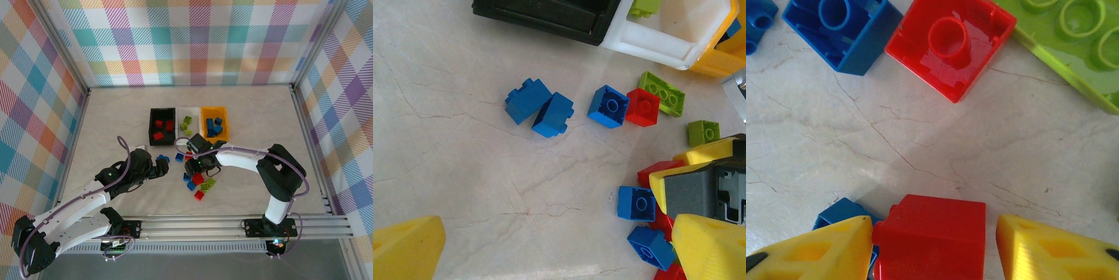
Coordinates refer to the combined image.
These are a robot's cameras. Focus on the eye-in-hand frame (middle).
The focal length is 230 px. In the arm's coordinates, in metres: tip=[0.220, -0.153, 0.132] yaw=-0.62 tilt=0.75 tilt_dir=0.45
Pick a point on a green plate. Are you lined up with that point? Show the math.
Green plate: at (663, 92)
Spot straight below the gripper: (502, 205)
Error right in the picture ≈ 0.184 m
Error up in the picture ≈ 0.124 m
Picture right, in the arm's axes = (cos(yaw), sin(yaw)) = (cos(-0.62), sin(-0.62)) = (0.814, -0.581)
Picture up, in the arm's axes = (-sin(yaw), cos(yaw)) = (0.581, 0.814)
Move = error right * picture right + error up * picture up = 0.184 * (0.814, -0.581) + 0.124 * (0.581, 0.814) = (0.222, -0.006) m
New position = tip + move = (0.220, -0.153) + (0.222, -0.006) = (0.442, -0.159) m
Distance to move = sqrt(0.222^2 + (-0.006)^2) = 0.222 m
Lined up (within 0.02 m)? 0.222 >= 0.02, so no
